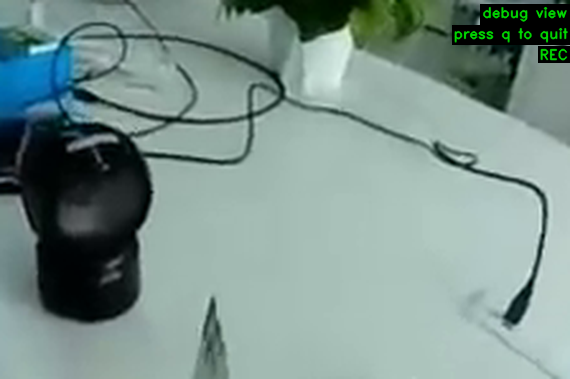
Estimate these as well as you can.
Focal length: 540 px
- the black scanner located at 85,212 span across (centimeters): 8.2
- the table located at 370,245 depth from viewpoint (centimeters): 51.7
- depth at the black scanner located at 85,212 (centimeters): 34.6
